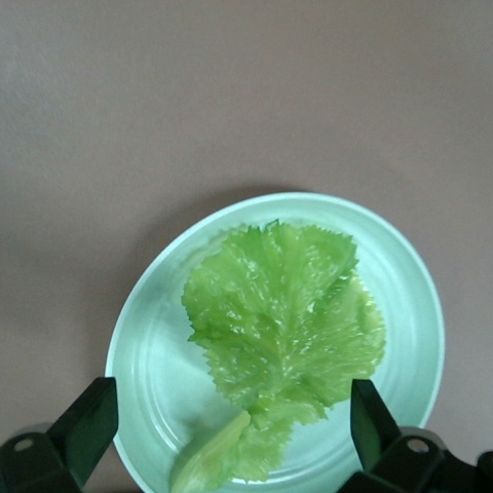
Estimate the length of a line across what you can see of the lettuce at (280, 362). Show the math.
Real size ≈ 14.3 cm
Endpoints: (274, 467), (288, 224)
Size in the image = √((288 − 274)² + (467 − 224)²) = 243 px
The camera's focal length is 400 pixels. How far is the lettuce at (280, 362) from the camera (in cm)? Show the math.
Distance from the camera = focal length × real size ÷ size in the image = 400 × 14.3 ÷ 243 = 23.5 cm
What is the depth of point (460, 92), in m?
0.257
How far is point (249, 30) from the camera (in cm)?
21.6
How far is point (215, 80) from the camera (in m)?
0.214
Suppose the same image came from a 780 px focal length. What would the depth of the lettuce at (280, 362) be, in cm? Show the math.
Distance from the camera = focal length × real size ÷ size in the image = 780 × 14.3 ÷ 243 = 45.9 cm
